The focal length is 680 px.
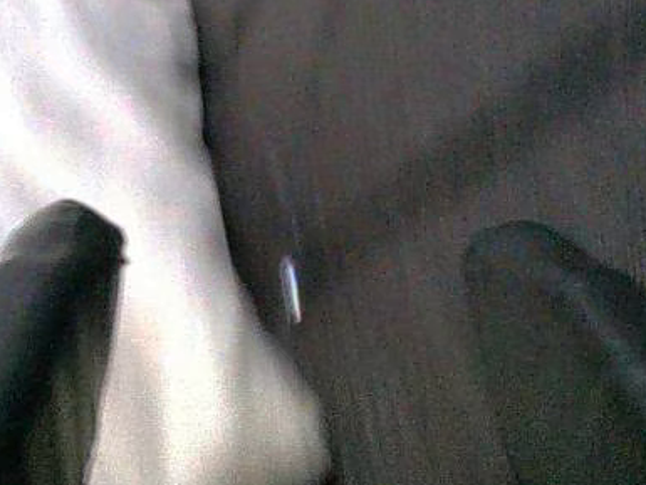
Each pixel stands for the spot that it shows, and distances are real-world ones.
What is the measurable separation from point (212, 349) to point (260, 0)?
272 millimetres

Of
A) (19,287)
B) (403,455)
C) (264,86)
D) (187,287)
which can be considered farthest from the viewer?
(264,86)

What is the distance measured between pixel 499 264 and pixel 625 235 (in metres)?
0.038

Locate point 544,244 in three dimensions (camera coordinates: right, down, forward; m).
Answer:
(0.030, 0.000, 0.096)

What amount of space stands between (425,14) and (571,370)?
15.5 cm

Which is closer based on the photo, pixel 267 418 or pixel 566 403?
pixel 566 403

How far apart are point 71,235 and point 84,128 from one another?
0.172 meters

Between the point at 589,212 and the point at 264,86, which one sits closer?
the point at 589,212

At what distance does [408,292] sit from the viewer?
6.95 inches

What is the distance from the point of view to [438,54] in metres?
0.196

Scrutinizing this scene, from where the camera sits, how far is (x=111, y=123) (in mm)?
255

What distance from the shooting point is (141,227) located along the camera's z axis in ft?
0.677

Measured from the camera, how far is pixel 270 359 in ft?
0.655

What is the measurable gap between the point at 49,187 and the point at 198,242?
50 mm

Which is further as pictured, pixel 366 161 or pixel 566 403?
pixel 366 161

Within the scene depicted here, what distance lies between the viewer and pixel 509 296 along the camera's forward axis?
9.6 centimetres

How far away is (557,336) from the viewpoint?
82mm

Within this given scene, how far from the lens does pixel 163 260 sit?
200 millimetres

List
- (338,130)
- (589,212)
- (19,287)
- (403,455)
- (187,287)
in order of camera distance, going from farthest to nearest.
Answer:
(338,130) > (187,287) > (403,455) > (589,212) > (19,287)

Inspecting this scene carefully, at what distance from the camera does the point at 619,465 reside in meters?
0.070

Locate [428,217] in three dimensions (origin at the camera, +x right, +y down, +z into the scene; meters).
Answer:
(0.027, -0.007, 0.178)

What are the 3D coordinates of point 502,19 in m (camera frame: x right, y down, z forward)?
(0.045, -0.057, 0.176)

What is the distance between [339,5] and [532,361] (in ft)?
0.724
